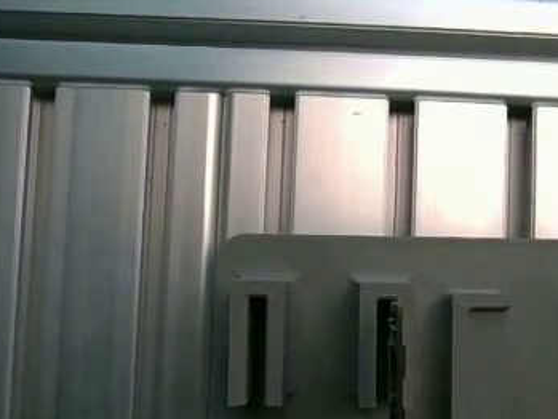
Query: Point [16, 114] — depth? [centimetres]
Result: It's roughly 22.0 centimeters from the lens.
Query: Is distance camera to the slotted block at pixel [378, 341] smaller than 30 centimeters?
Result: yes
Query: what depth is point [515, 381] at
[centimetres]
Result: I'd say 18.9 centimeters.
